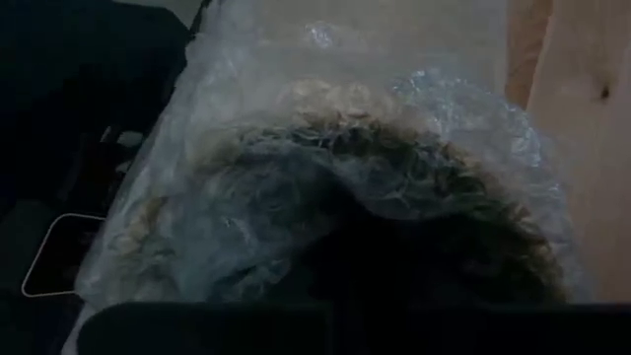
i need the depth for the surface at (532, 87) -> approx. 19.5 centimetres
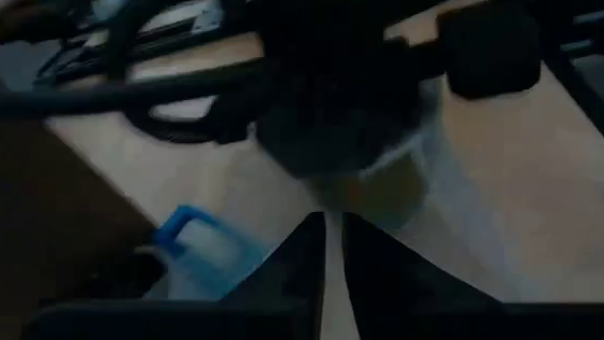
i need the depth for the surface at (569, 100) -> approx. 31.8 centimetres
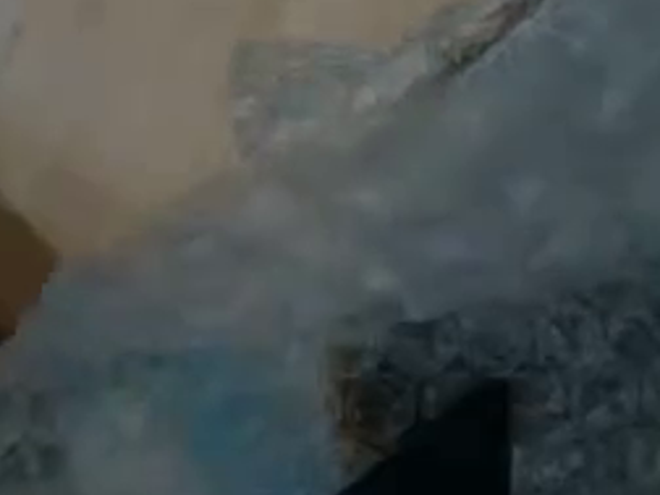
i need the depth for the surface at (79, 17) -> approx. 38.2 centimetres
